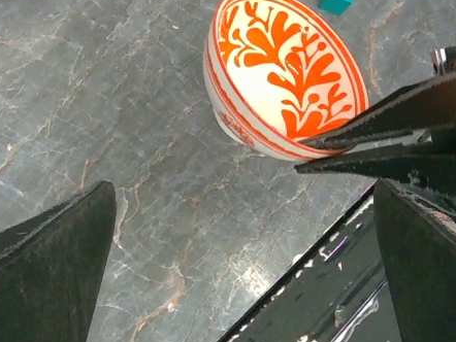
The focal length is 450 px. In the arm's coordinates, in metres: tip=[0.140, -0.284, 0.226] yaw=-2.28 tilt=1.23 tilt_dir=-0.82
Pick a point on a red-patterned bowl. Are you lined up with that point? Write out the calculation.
Red-patterned bowl: pixel (285, 87)
Spot straight below the gripper: (164, 246)
Error right in the image: about 0.065 m
Error up in the image: about 0.099 m
Image right, in the arm's axes = (cos(yaw), sin(yaw)) = (cos(-2.28), sin(-2.28)) = (-0.651, -0.759)
Image up, in the arm's axes = (-sin(yaw), cos(yaw)) = (0.759, -0.651)
Move = error right * image right + error up * image up = 0.065 * (-0.651, -0.759) + 0.099 * (0.759, -0.651) = (0.033, -0.114) m
Target = tip + move = (0.140, -0.284) + (0.033, -0.114) = (0.173, -0.398) m
Distance to move = sqrt(0.033^2 + (-0.114)^2) = 0.119 m
Lined up (within 0.02 m)? 0.119 >= 0.02, so no
